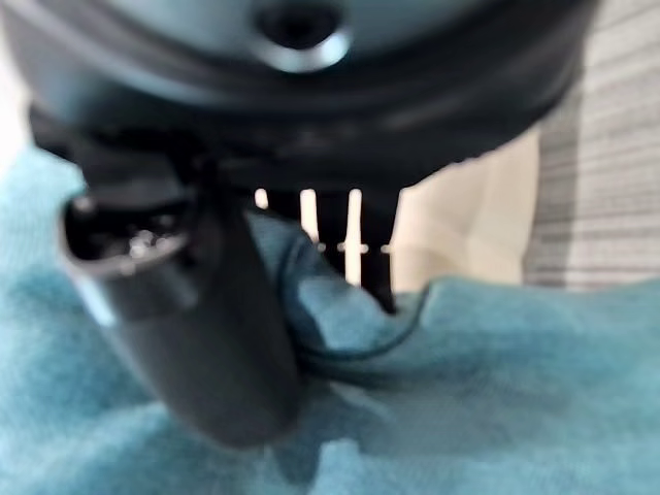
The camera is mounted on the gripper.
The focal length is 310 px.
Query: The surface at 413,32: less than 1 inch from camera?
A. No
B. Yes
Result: A
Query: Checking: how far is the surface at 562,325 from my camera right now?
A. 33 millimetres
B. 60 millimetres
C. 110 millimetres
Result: C
